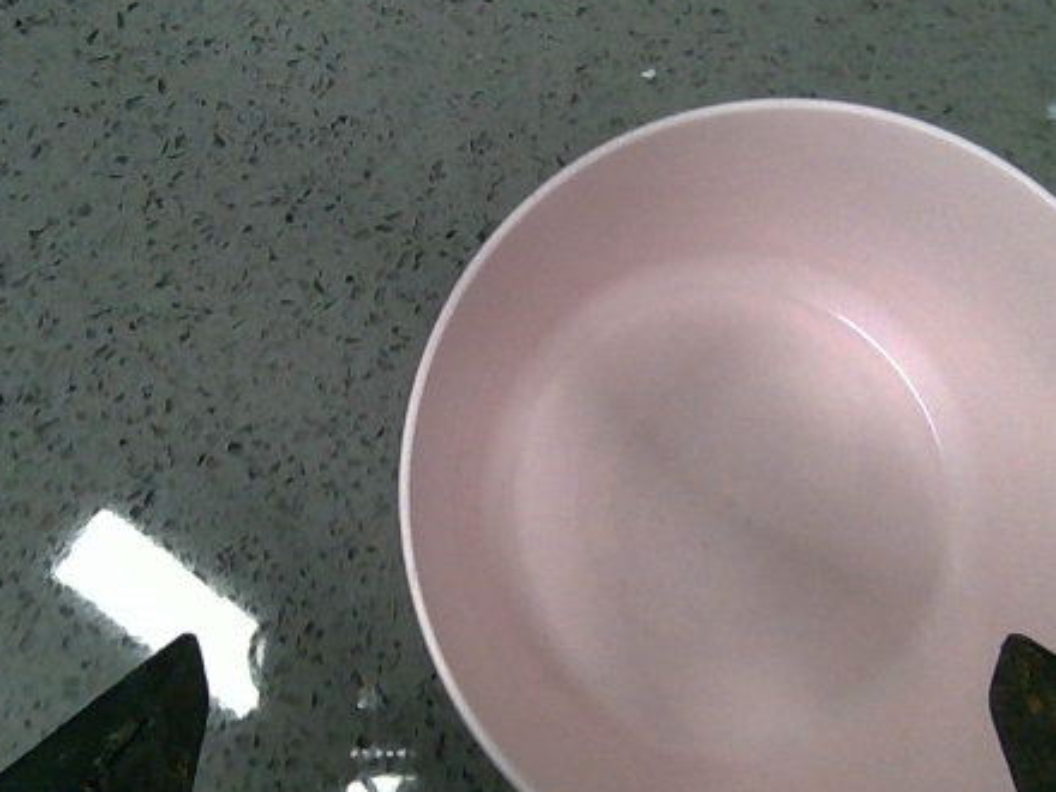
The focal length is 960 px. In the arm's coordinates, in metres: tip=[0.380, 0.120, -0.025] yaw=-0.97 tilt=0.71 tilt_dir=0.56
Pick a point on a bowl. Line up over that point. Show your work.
Bowl: at (798, 411)
Spot straight below the gripper: (530, 648)
Gap right in the image ≈ 0.050 m
Gap up in the image ≈ 0.045 m
Image right, in the arm's axes = (cos(yaw), sin(yaw)) = (cos(-0.97), sin(-0.97)) = (0.565, -0.825)
Image up, in the arm's axes = (-sin(yaw), cos(yaw)) = (0.825, 0.565)
Move = gap right × image right + gap up × image up = 0.050 × (0.565, -0.825) + 0.045 × (0.825, 0.565) = (0.065, -0.016) m
Goal = tip + move = (0.380, 0.120) + (0.065, -0.016) = (0.445, 0.104) m
Distance to move = √(0.065² + (-0.016)²) = 0.067 m
Lined up to begin with (within 0.02 m)? 0.067 ≥ 0.02, so no
